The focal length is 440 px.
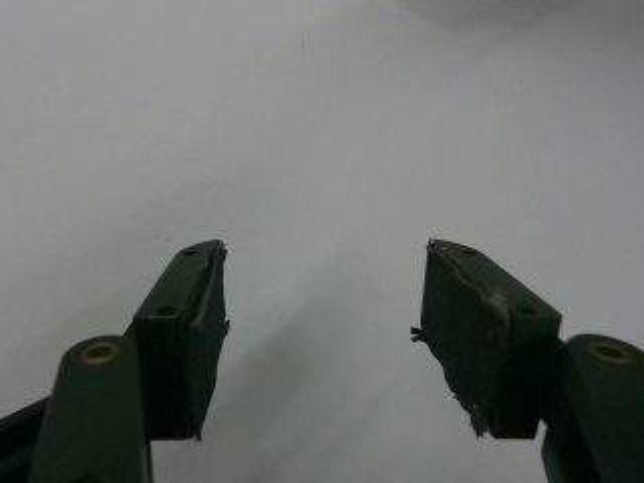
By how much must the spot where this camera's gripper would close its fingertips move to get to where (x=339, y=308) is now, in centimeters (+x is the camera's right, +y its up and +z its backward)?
(0.4, -1.7, -4.2)

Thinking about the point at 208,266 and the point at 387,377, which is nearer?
the point at 208,266

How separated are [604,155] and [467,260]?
0.156 metres

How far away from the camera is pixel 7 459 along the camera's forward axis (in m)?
0.059

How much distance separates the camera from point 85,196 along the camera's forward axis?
0.518 ft

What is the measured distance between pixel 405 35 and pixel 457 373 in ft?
0.637

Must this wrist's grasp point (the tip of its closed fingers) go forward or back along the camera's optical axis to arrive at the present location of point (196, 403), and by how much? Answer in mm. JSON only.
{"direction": "back", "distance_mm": 38}

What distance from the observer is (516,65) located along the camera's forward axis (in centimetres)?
22.9

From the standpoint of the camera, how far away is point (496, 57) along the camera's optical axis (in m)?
0.230

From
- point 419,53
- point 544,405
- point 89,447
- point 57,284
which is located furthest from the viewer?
point 419,53

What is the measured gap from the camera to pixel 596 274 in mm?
178

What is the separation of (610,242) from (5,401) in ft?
0.743

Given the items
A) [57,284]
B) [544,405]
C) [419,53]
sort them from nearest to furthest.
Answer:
1. [544,405]
2. [57,284]
3. [419,53]

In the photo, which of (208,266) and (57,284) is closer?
(208,266)

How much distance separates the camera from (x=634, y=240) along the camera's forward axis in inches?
7.44

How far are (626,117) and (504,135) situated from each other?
67 mm

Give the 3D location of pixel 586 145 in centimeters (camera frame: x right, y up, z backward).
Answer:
(12.0, 4.4, -20.7)

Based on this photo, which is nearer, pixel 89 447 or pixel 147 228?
pixel 89 447

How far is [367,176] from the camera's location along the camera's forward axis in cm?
18.4

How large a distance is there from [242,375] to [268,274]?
0.119 ft

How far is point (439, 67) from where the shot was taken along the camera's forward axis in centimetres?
21.9

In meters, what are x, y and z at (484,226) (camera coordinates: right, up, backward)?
(0.065, 0.006, -0.181)

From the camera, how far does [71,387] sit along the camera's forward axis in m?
0.059

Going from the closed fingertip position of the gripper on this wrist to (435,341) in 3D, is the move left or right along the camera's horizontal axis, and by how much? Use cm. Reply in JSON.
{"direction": "right", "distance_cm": 2.3}

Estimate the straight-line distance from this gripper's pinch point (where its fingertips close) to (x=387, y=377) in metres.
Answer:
0.055

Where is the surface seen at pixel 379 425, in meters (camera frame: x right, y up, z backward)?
(0.018, -0.058, -0.139)
